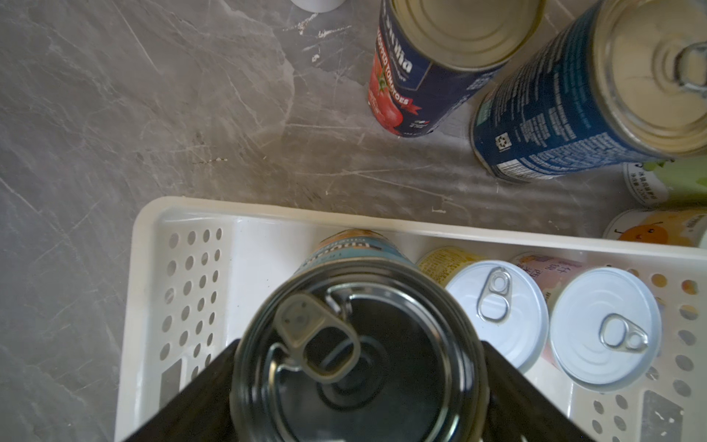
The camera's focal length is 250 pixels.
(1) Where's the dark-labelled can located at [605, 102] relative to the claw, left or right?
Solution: Right
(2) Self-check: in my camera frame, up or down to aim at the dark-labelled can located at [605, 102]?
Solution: Up
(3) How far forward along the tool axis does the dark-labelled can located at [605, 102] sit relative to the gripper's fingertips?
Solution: 0.058 m
